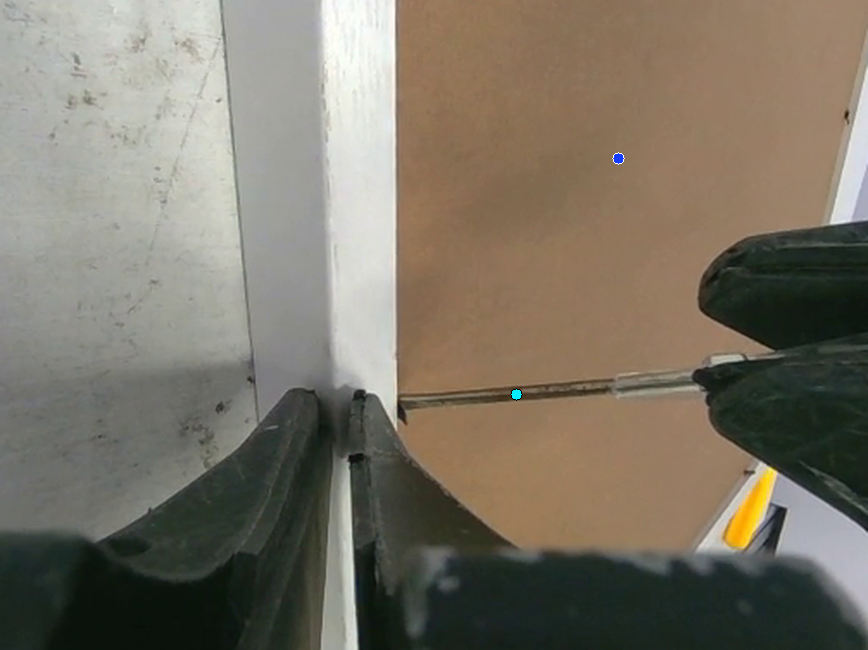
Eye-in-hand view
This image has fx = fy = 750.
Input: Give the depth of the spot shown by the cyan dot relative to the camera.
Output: approximately 21.3 cm
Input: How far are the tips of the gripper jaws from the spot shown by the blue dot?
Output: approximately 12.7 cm
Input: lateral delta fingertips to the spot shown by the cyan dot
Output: right: 4.9 cm
